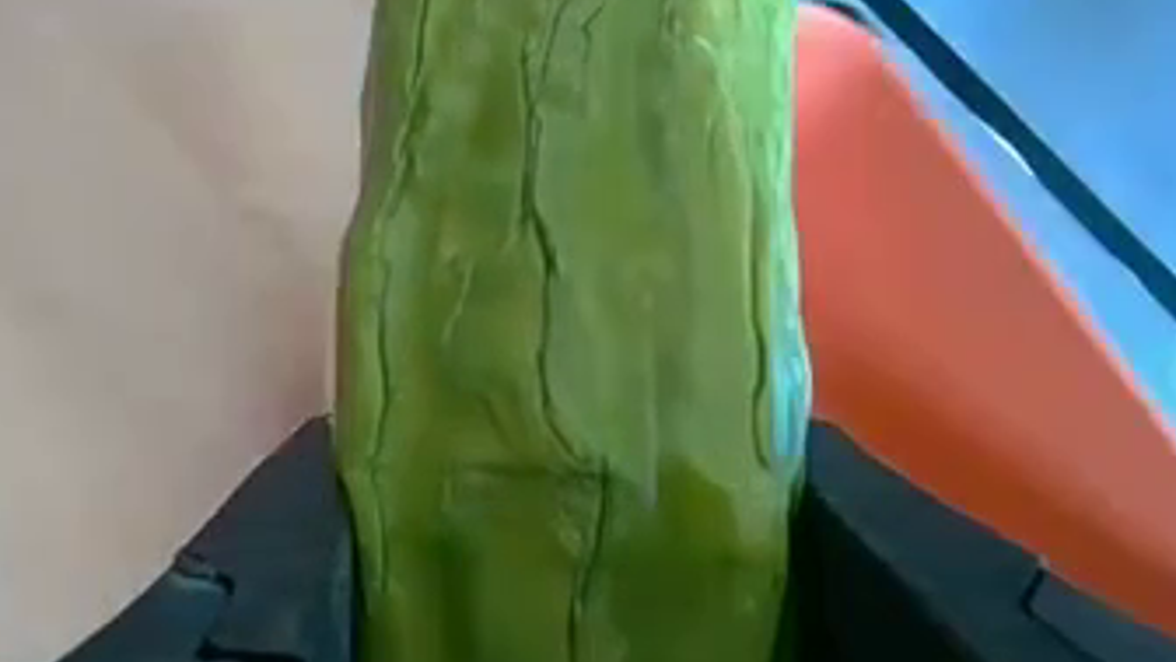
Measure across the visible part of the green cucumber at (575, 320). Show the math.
True size ≈ 3.5 cm
Edge pixels: (341, 320), (799, 320)
Size in the image = 799 - 341 = 458 px
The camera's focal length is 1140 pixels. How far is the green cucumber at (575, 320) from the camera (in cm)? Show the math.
Distance = focal length * true size / size in the image = 1140 * 3.5 / 458 = 8.7 cm
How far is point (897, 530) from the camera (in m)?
0.081
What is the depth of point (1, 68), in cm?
24.7
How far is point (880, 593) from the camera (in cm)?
7.5
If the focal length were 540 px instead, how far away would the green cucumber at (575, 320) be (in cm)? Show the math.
Distance = focal length * true size / size in the image = 540 * 3.5 / 458 = 4.1 cm
